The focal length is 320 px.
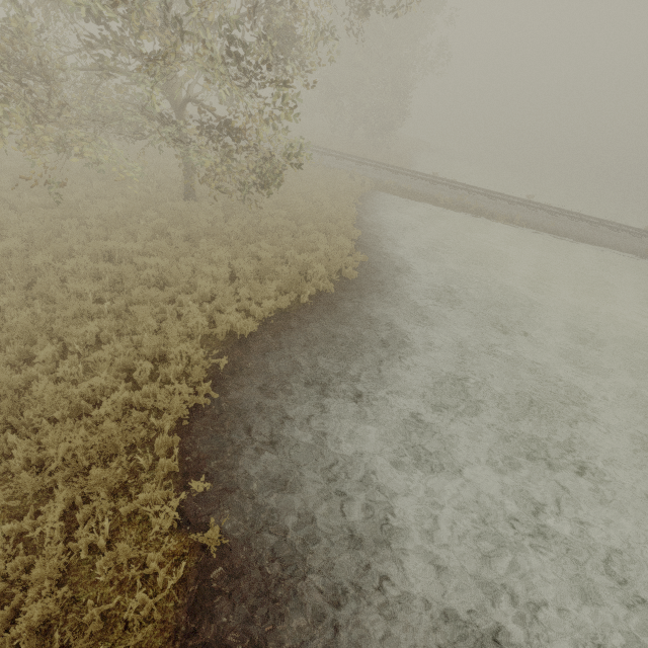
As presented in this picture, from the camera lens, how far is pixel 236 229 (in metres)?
11.6

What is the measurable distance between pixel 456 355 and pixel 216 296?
7099mm

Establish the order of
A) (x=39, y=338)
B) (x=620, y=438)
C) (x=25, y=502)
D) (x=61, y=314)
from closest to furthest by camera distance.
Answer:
1. (x=25, y=502)
2. (x=39, y=338)
3. (x=61, y=314)
4. (x=620, y=438)

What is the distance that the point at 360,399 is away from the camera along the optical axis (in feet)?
24.5

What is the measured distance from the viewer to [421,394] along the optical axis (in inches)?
314

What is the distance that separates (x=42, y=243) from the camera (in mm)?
9383

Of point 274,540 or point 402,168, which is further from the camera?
point 402,168

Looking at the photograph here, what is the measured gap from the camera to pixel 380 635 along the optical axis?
4.34 meters

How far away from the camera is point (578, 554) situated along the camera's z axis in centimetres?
578

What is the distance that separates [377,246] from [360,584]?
40.0 feet

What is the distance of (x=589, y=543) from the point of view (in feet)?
19.6

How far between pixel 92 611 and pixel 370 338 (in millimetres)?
7359

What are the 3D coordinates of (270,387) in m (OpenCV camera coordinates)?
(-1.18, 1.40, 7.17)

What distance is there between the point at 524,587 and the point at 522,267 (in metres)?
15.1

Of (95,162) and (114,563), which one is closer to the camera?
(114,563)

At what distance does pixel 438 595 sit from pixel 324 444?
9.34ft

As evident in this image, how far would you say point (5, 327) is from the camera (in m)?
6.61

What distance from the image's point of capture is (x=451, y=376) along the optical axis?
872 centimetres

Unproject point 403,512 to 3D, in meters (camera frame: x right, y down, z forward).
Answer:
(1.40, 3.32, 5.69)

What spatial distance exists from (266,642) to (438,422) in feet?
16.6

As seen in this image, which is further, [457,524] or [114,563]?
[457,524]

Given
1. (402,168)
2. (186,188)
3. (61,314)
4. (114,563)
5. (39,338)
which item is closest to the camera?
(114,563)
